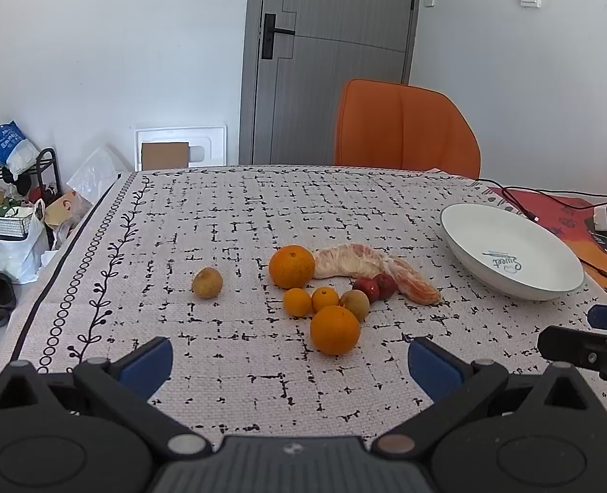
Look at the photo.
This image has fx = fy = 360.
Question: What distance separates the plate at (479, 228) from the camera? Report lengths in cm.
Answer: 45.2

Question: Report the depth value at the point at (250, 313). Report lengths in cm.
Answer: 29.7

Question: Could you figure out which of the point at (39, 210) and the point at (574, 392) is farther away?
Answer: point at (39, 210)

